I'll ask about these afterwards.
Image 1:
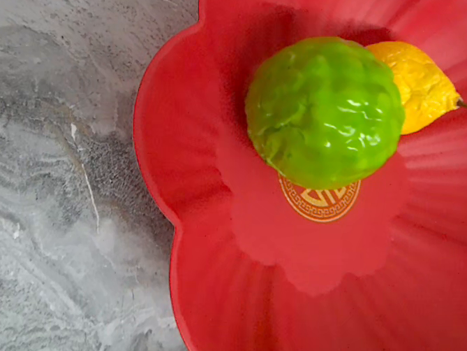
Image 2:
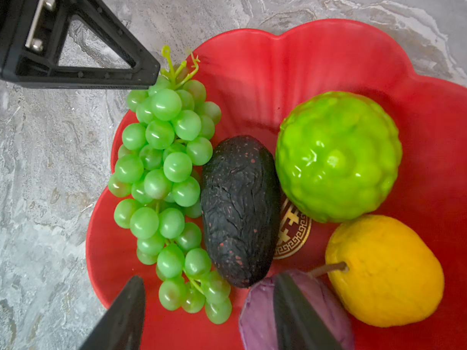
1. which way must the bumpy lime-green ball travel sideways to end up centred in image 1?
left
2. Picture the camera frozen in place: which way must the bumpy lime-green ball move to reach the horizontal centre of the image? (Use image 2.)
left
